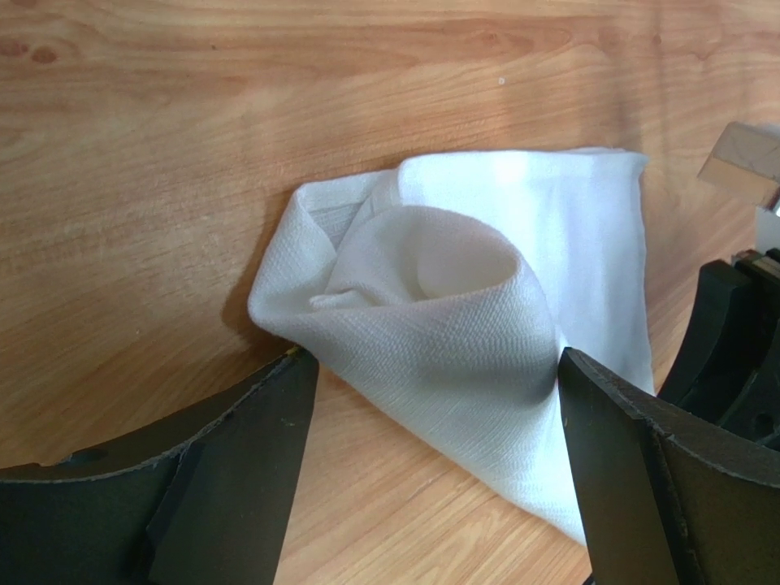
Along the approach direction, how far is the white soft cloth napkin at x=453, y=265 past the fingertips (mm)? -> 22 millimetres
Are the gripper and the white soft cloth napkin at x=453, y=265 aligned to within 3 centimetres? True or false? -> true
